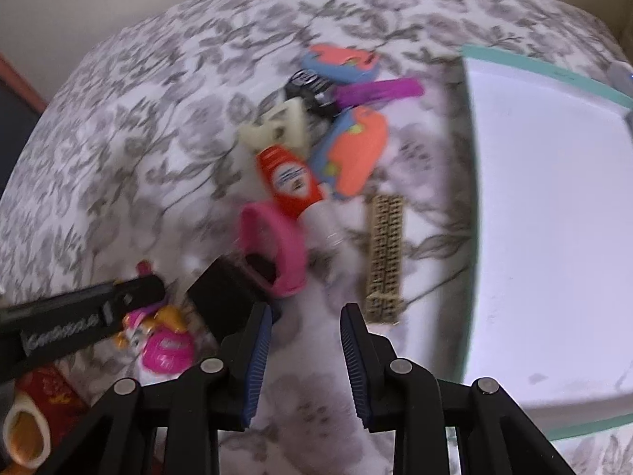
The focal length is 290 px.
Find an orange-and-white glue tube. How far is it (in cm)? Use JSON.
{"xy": [293, 186], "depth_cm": 16.6}
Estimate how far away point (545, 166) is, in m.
0.168
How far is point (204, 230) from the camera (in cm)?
23.0
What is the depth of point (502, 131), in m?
0.187
